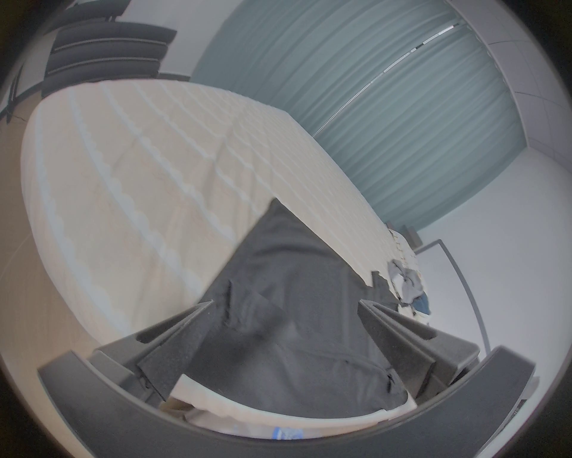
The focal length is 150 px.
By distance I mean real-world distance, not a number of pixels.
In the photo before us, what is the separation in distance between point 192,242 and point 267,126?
1.883 feet

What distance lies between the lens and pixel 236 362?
0.383 ft

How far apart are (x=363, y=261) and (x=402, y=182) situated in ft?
4.680

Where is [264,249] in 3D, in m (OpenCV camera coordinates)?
(-0.029, 0.029, 0.218)

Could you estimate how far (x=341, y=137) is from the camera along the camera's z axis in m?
1.291

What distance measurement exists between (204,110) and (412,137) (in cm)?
168.1

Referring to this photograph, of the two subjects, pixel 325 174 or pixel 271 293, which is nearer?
pixel 271 293

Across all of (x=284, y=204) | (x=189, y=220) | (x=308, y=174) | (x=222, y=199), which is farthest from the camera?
(x=308, y=174)

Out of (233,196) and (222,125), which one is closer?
(233,196)

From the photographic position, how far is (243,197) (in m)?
0.252

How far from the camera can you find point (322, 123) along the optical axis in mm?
1262

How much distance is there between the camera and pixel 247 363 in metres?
0.122

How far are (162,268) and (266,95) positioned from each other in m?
1.767

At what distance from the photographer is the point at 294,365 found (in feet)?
0.492

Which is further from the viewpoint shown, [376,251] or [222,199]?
[376,251]

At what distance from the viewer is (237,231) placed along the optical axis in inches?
8.23

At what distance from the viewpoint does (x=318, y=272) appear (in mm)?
271

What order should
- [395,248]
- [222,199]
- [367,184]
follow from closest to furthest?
[222,199] < [395,248] < [367,184]

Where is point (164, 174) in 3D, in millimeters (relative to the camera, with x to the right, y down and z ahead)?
(-160, -73, 166)

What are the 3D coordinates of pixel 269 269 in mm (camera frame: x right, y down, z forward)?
(-21, 54, 205)

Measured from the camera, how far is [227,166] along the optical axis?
0.854 ft

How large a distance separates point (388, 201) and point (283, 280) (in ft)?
5.813

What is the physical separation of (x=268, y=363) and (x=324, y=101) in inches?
66.92
